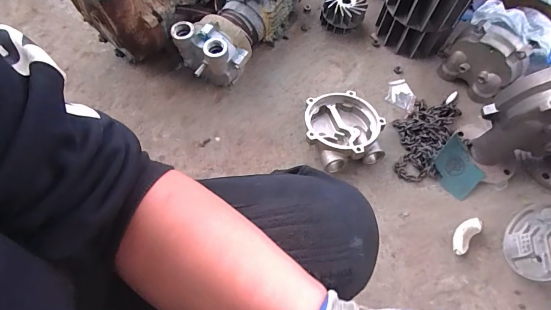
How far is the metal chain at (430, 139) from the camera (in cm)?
95.0
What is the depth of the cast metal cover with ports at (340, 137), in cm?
93.7
